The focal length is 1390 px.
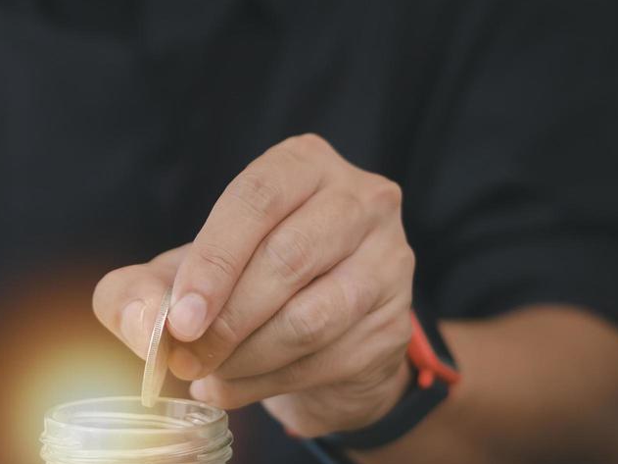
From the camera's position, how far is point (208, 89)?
1.30m

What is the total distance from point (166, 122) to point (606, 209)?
393 millimetres

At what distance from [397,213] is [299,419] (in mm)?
172

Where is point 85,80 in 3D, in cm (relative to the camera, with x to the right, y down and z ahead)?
(-21, -14, 127)

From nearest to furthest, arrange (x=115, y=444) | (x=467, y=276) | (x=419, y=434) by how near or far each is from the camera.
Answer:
(x=115, y=444) → (x=419, y=434) → (x=467, y=276)

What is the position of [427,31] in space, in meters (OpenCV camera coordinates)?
(0.11, -0.19, 1.35)

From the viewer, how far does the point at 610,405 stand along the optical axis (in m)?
1.12

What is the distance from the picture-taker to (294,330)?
71cm

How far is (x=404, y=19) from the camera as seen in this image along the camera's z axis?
1.33 metres

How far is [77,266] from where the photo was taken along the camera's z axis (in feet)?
4.22

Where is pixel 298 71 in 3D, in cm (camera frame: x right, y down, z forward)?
(-1, -15, 131)

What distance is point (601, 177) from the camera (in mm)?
1246

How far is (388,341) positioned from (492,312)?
1.50 feet

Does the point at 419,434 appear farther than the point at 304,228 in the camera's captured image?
Yes

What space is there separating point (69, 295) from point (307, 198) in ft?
2.01

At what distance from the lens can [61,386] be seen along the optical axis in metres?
1.31

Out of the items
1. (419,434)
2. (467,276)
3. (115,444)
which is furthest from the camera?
(467,276)

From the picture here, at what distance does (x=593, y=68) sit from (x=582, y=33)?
0.12ft

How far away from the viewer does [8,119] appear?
1274 mm

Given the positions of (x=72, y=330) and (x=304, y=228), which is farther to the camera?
(x=72, y=330)

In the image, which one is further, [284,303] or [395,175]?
[395,175]

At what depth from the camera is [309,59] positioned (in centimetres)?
132

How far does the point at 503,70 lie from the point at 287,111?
0.20 meters
